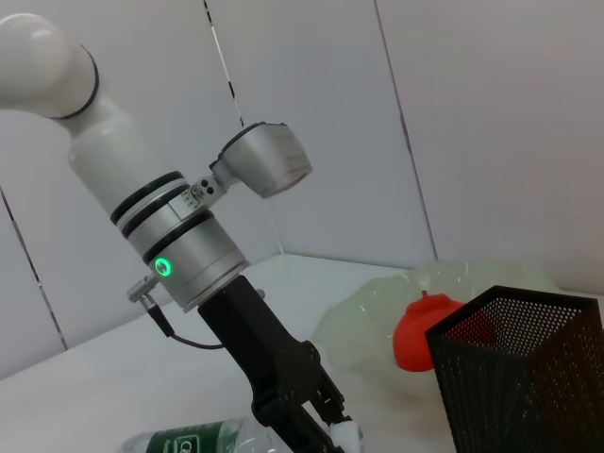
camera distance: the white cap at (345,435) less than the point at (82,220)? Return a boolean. True
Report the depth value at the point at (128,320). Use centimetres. That's 96.8 centimetres.
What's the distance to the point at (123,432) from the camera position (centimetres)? Depth: 58.6 centimetres.
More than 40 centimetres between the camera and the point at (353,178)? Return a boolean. True
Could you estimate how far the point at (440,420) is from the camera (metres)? Around 0.451 metres.
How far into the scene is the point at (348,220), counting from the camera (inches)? Approximately 35.0 inches.
